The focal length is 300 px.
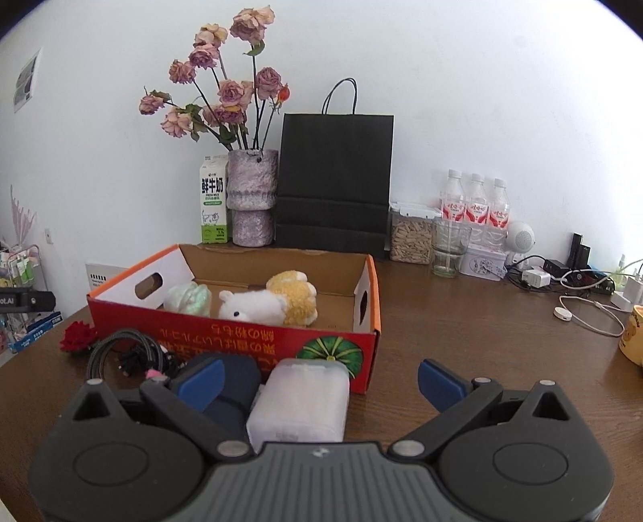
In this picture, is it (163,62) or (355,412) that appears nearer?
(355,412)

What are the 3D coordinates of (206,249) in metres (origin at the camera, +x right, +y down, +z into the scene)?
(-0.193, -0.068, 0.472)

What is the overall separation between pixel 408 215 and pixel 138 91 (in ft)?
3.189

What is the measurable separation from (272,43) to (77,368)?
847 mm

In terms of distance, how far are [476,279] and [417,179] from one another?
0.929 feet

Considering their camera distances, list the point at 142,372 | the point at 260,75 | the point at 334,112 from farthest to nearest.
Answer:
the point at 334,112
the point at 260,75
the point at 142,372

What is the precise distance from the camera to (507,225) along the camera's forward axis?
0.632 m

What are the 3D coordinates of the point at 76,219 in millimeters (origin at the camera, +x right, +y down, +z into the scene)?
(-1091, -313, 967)

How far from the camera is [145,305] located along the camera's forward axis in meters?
0.366

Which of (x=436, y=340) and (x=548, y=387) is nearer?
(x=548, y=387)

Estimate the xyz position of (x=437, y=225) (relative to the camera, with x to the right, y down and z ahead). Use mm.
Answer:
(238, -135, 577)

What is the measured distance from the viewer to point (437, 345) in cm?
35.4

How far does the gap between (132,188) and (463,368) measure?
3.564ft

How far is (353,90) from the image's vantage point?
1.988ft

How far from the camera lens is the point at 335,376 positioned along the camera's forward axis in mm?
226

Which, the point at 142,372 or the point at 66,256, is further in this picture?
the point at 66,256

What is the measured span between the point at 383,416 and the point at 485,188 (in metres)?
0.635

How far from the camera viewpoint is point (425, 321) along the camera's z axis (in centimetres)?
40.9

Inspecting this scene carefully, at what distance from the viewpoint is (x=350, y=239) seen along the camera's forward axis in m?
0.657

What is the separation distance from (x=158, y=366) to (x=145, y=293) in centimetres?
18.2

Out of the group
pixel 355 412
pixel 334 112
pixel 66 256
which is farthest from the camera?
pixel 66 256

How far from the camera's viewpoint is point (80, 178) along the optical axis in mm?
886

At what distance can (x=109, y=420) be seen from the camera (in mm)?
54
